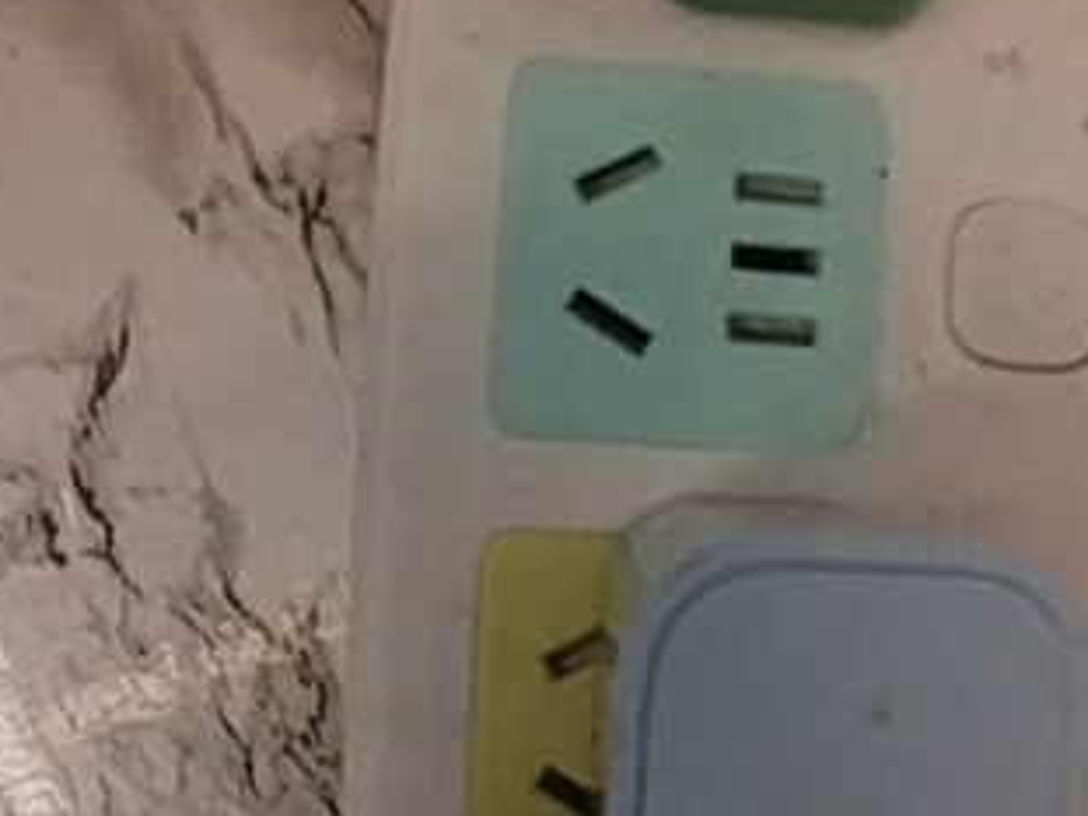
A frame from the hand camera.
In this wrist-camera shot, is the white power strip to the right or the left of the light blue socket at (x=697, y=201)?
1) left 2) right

2)

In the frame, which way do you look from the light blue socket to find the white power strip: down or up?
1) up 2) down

2)

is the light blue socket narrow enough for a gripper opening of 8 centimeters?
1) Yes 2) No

1)

